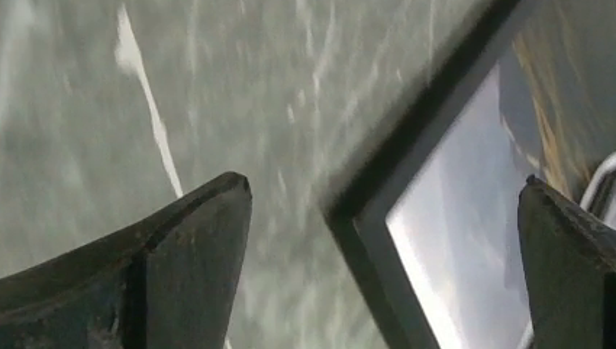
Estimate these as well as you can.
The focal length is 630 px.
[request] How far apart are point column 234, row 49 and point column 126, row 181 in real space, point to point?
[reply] roughly 71 millimetres
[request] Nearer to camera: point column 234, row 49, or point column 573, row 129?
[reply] point column 234, row 49
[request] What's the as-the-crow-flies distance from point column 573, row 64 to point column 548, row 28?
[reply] roughly 83 millimetres
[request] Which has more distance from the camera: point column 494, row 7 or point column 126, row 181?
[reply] point column 494, row 7
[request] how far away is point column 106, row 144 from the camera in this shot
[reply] roughly 242 millimetres
